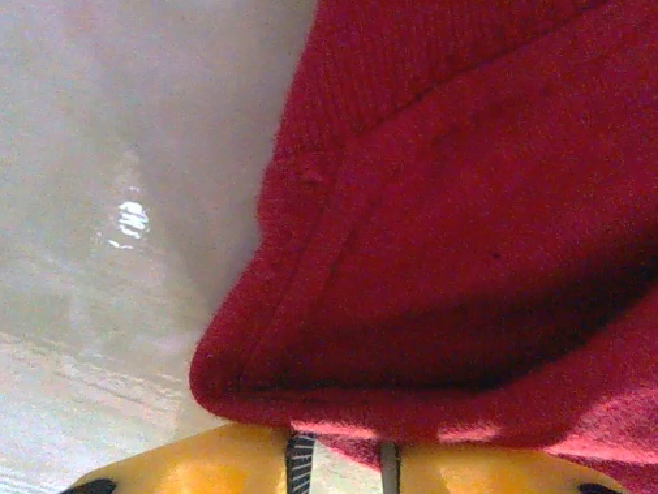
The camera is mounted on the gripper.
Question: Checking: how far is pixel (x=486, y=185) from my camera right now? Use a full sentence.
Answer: The distance from the camera to pixel (x=486, y=185) is 2.7 inches.

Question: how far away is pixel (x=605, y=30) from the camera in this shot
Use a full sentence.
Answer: Pixel (x=605, y=30) lies at roughly 2.3 inches from the camera.

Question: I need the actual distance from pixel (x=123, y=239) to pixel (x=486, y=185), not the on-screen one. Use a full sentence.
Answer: In the real scene, pixel (x=123, y=239) and pixel (x=486, y=185) are separated by 2.0 inches, point to point.

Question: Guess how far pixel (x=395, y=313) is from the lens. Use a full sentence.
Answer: In camera coordinates, pixel (x=395, y=313) has a depth of 3.0 inches.

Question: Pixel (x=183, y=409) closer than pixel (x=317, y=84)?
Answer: No

